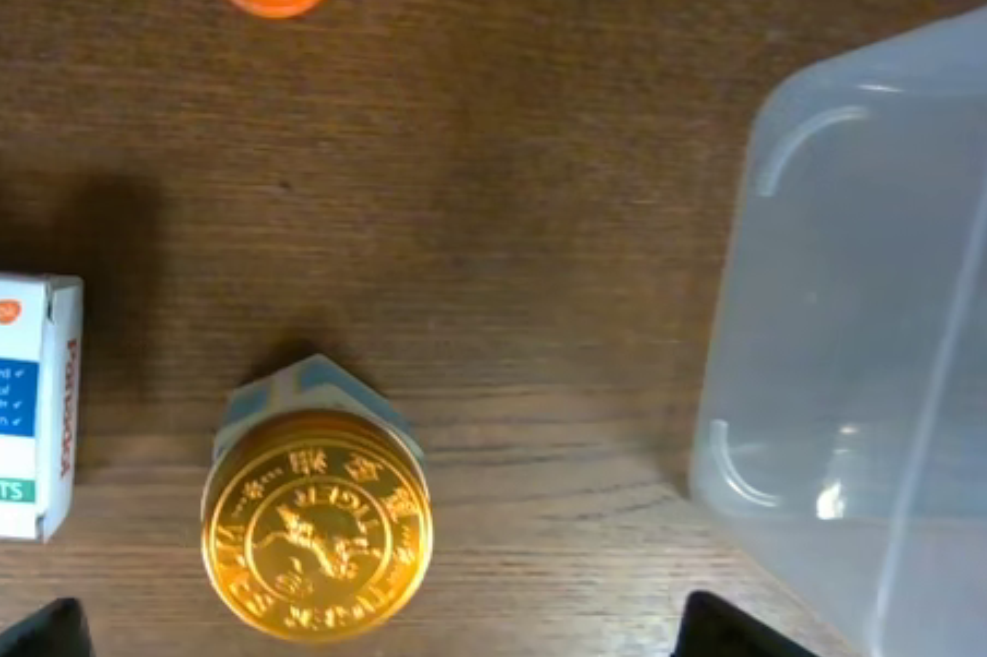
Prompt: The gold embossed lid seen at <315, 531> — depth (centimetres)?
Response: about 11.6 centimetres

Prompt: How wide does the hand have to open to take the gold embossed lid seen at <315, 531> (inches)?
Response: about 1.5 inches

